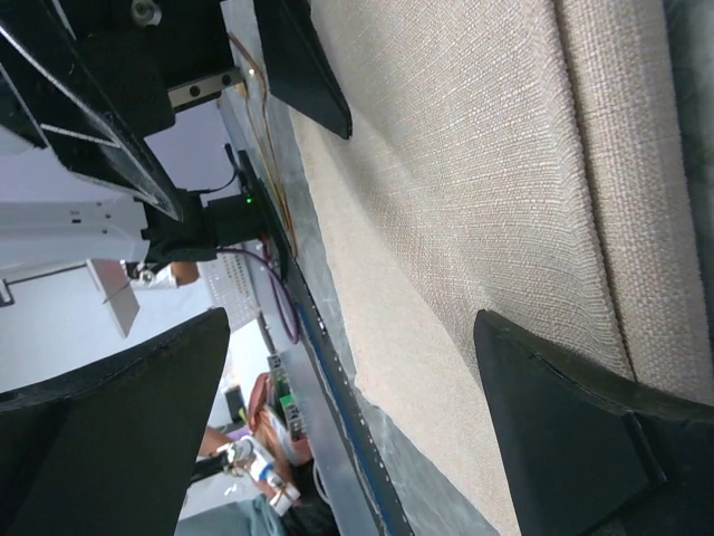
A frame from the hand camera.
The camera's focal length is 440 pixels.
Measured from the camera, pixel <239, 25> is 39.9 centimetres away.
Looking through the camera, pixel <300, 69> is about 21.9 centimetres away.
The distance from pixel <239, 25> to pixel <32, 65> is 26.4 centimetres.
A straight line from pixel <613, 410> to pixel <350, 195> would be 19.2 centimetres long.
